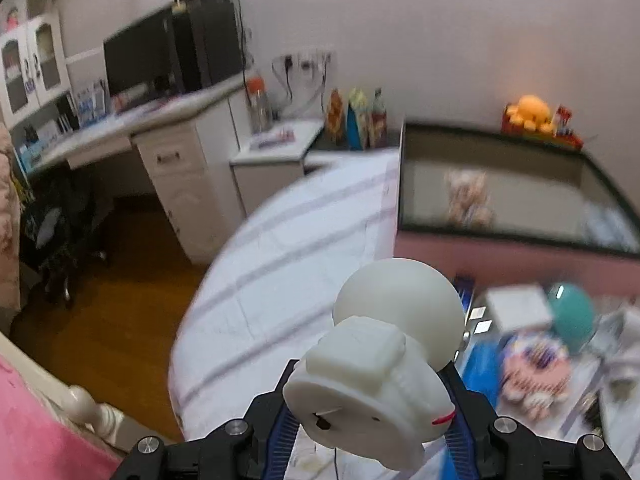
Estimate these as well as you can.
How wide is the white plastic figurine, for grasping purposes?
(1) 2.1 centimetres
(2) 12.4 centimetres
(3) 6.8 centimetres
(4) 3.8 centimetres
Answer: 4
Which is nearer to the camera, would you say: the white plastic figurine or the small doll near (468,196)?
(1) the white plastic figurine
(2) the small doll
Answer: 1
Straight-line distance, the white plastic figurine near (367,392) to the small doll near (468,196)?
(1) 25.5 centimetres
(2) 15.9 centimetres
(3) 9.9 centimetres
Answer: 1
